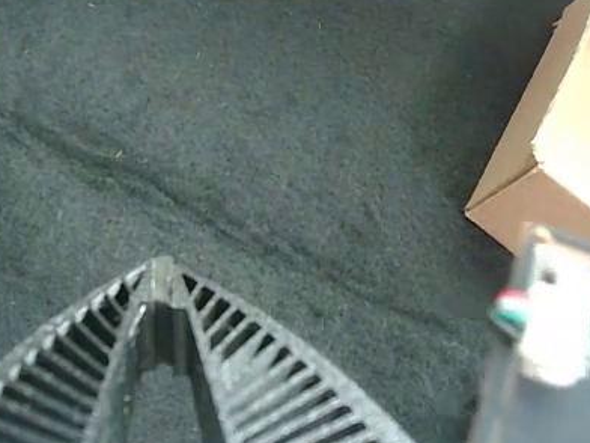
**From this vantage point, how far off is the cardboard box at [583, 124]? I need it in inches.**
~11.7 in

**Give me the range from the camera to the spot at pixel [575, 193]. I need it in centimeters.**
~21.1 cm

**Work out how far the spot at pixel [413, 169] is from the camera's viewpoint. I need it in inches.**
~9.6 in

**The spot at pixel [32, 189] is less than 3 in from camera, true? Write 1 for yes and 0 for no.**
0

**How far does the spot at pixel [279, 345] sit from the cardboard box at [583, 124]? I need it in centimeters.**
~23.6 cm

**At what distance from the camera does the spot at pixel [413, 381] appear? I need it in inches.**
~8.2 in

